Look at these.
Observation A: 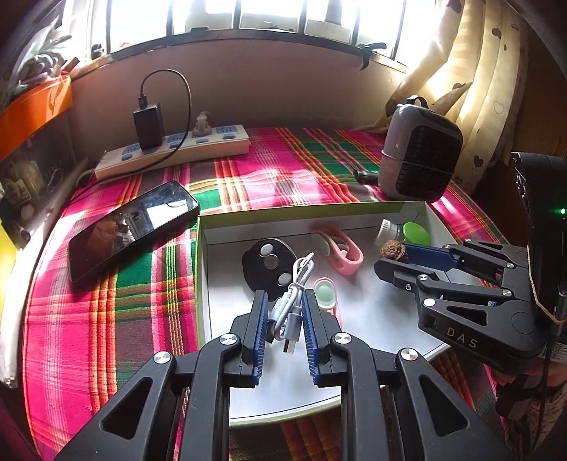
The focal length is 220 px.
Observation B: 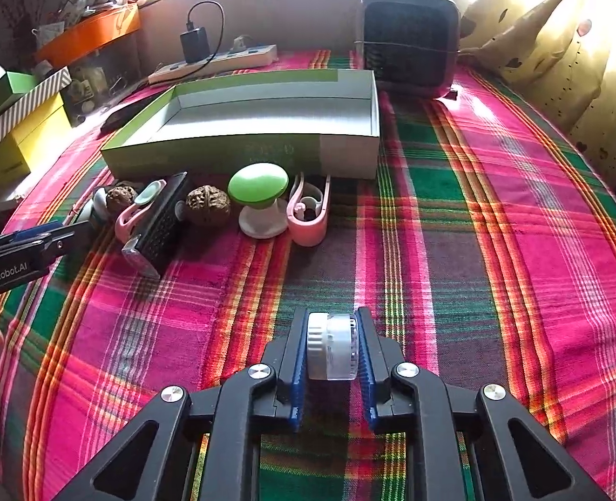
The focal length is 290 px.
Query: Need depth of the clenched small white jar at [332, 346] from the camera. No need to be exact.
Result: The picture puts the clenched small white jar at [332, 346] at a depth of 96 millimetres.
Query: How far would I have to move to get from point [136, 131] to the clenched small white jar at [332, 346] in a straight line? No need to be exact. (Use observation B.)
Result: Measured in 3D, the distance from point [136, 131] to the clenched small white jar at [332, 346] is 288 millimetres.
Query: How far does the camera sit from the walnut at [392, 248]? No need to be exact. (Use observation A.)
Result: The distance between the camera and the walnut at [392, 248] comes out to 163 millimetres.
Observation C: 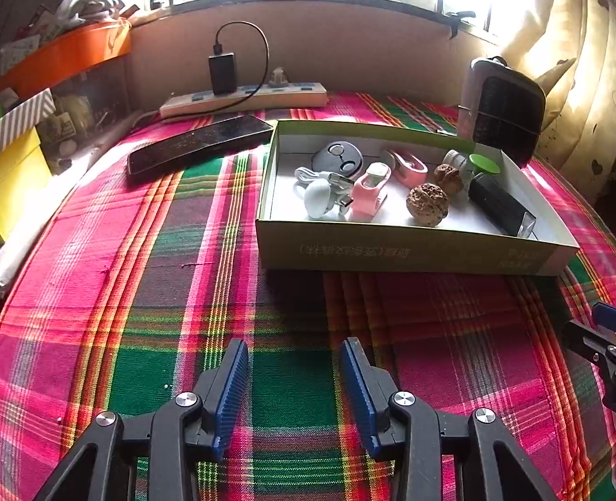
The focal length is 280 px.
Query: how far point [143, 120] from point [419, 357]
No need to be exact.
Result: The real-world distance between point [143, 120] and point [419, 357] is approximately 502 millimetres.
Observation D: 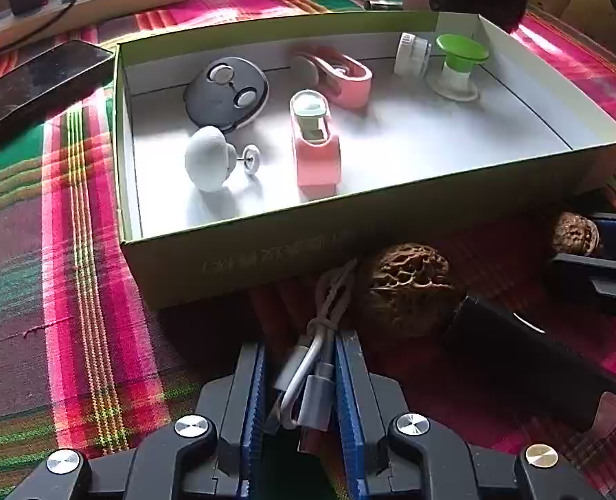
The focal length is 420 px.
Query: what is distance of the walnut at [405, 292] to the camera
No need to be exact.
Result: The estimated depth of the walnut at [405, 292] from the camera is 118 millimetres.
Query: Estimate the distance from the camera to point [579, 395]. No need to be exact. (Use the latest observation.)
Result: Point [579, 395] has a depth from the camera of 100 millimetres.
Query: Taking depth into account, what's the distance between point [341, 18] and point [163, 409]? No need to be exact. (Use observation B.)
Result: As the crow flies, point [341, 18] to point [163, 409] is 661 millimetres.
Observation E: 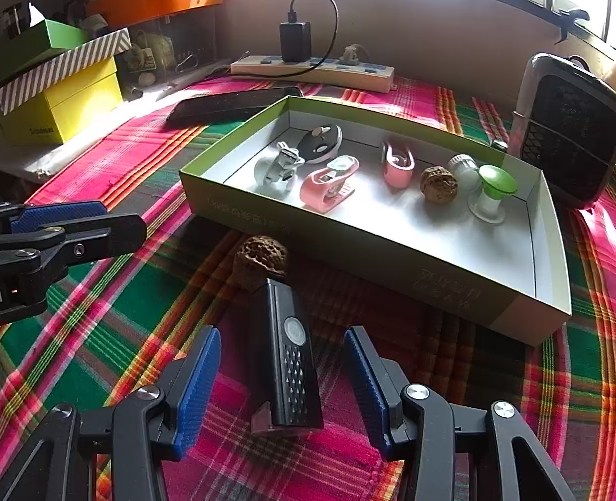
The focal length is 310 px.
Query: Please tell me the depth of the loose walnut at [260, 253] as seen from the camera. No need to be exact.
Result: The estimated depth of the loose walnut at [260, 253] from the camera is 145 millimetres.
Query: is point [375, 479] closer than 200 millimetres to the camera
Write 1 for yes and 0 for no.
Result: 1
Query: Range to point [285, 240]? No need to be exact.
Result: The distance between the lens and point [285, 240] is 173 millimetres.
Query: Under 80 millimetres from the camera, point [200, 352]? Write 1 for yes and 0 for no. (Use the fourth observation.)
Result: 0
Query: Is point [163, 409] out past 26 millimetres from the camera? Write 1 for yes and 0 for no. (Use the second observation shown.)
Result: 1
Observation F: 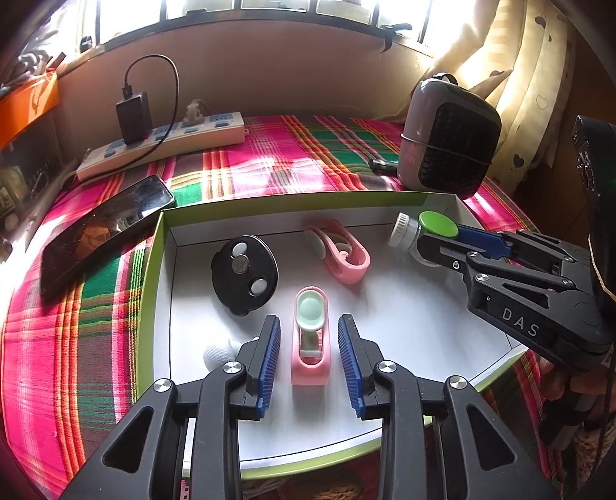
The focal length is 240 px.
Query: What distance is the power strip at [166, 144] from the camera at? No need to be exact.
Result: From the viewpoint of this photo, the power strip at [166, 144] is 232 millimetres away.
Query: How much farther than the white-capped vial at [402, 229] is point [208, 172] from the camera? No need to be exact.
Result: Point [208, 172] is more remote from the camera than the white-capped vial at [402, 229] by 64 millimetres.
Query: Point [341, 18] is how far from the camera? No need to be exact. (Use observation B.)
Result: From where the picture was taken, point [341, 18] is about 449 millimetres away.
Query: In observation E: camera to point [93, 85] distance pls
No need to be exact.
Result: The camera is separated from point [93, 85] by 334 millimetres.
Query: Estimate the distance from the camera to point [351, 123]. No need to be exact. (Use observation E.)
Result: The distance from the camera to point [351, 123] is 255 millimetres.
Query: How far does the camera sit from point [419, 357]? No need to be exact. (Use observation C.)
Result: Seen from the camera, point [419, 357] lies at a depth of 122 millimetres.
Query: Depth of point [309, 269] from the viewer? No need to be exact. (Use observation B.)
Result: In camera coordinates, point [309, 269] has a depth of 150 millimetres.
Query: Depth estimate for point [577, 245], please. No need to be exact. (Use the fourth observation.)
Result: Point [577, 245] is at a depth of 135 millimetres.
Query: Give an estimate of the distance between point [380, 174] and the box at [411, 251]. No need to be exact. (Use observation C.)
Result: Straight-line distance, point [380, 174] to the box at [411, 251]: 73 millimetres.
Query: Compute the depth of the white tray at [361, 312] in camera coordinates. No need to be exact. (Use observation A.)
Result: Along the camera's viewing axis, the white tray at [361, 312] is 158 millimetres out.
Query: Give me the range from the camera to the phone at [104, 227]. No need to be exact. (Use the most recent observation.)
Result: The distance between the lens and the phone at [104, 227] is 148 millimetres.
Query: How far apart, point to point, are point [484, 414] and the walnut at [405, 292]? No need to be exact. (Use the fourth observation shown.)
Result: The real-world distance between point [484, 414] and the walnut at [405, 292] is approximately 50 millimetres.
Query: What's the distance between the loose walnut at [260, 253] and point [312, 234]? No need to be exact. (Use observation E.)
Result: A straight line from the loose walnut at [260, 253] to point [312, 234] would be 30 millimetres long.
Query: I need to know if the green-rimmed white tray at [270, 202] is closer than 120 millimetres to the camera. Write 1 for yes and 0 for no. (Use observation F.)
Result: 0
